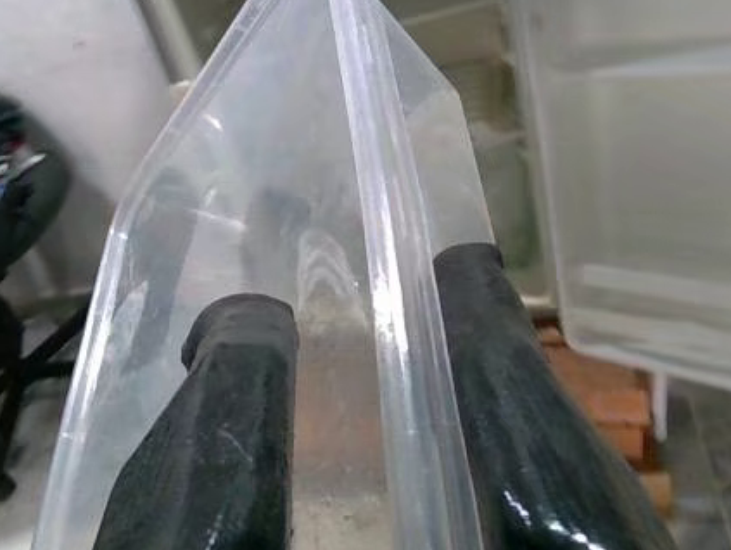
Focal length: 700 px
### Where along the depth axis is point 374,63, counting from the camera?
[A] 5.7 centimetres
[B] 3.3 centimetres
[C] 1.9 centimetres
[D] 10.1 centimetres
D

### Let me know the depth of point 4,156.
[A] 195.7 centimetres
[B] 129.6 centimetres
B

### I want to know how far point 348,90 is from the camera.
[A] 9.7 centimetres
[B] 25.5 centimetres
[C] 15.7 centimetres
A

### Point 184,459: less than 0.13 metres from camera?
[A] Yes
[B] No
A

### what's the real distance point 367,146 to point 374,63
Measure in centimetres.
1.6 centimetres

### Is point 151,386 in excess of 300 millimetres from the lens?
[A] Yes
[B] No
B

